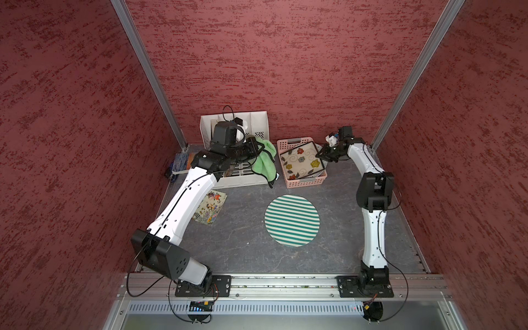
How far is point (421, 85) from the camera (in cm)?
89.5
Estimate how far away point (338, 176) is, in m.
1.088
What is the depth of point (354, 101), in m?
1.035
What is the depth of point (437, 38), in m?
0.789
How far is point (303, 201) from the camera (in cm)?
98.5
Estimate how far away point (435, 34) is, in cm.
78.0
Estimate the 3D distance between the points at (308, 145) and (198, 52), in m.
0.696
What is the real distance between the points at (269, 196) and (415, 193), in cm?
68.4
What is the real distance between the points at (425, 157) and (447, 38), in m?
0.469
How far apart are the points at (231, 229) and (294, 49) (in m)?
0.827
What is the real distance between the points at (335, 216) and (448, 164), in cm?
48.3
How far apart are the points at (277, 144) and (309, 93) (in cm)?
31.9
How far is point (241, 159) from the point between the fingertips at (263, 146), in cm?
13.3
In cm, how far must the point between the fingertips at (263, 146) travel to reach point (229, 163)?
20.9
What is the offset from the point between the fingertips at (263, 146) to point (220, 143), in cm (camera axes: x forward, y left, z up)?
-19.3, 11.2, -0.8
